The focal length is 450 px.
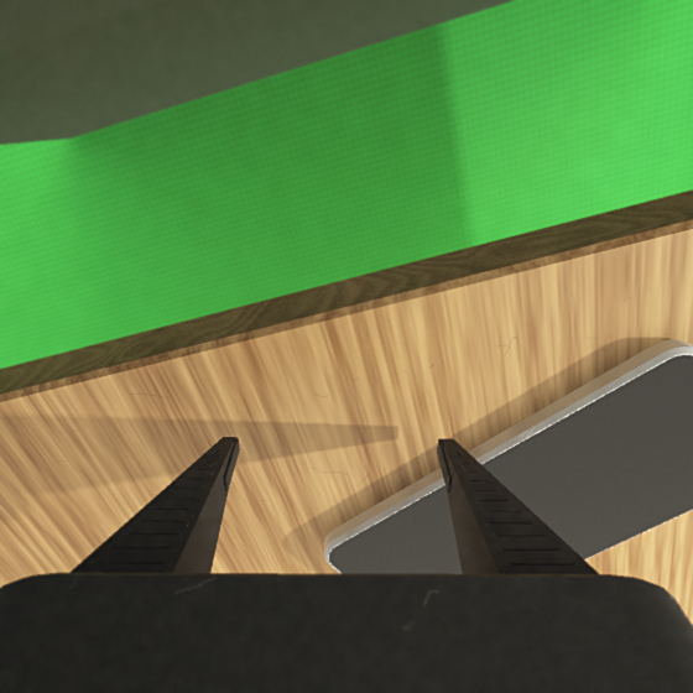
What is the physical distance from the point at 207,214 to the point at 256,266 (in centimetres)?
15.4

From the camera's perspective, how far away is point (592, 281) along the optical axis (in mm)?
134

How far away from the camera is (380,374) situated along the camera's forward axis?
14.7 cm

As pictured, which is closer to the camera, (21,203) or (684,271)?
(684,271)

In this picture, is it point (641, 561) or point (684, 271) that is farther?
point (641, 561)

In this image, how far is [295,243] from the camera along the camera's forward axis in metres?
1.028

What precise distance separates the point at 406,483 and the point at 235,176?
0.929m

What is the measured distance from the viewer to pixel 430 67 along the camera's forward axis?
2.877 feet

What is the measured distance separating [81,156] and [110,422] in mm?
1005

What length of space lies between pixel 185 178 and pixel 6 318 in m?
0.579

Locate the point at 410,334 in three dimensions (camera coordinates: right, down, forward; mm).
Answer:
(20, -4, 141)

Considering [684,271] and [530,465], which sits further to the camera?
[530,465]

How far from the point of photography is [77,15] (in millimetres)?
286

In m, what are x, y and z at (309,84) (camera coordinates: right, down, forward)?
(-0.072, -0.513, 0.886)

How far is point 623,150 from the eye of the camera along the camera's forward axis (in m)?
0.952

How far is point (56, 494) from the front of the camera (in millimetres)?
168

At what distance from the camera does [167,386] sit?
14.8 cm
